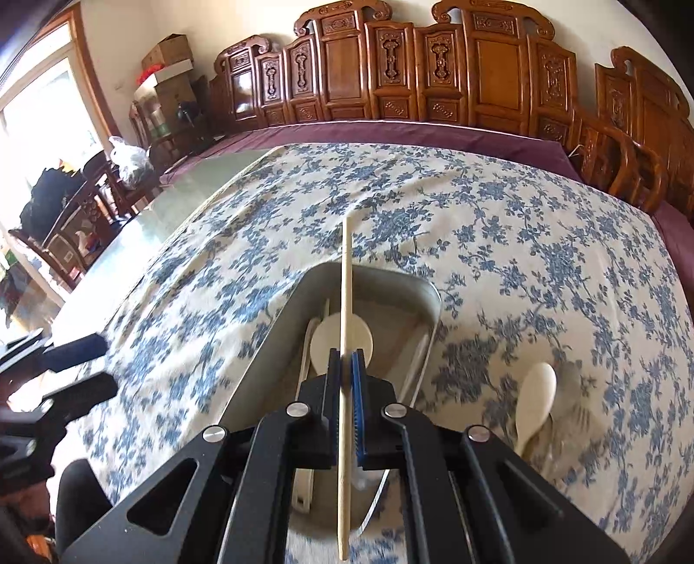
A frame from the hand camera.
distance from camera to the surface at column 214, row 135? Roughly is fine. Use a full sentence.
The surface at column 214, row 135 appears at a camera distance of 59 inches.
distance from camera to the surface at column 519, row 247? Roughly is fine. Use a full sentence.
The surface at column 519, row 247 appears at a camera distance of 11 inches.
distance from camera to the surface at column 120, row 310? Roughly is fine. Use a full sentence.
The surface at column 120, row 310 appears at a camera distance of 14 inches.
